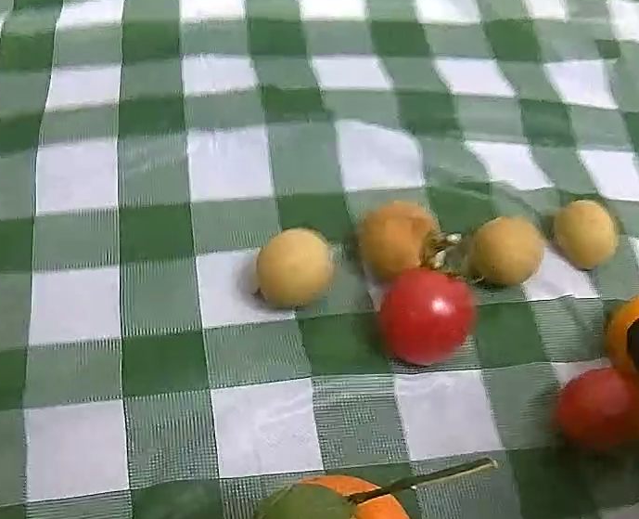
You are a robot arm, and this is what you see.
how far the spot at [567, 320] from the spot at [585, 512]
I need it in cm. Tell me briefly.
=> Straight line: 7.6cm.
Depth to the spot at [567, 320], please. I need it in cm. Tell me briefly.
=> About 24.9cm from the camera.
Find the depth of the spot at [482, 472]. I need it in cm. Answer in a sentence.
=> Its depth is about 20.9cm.
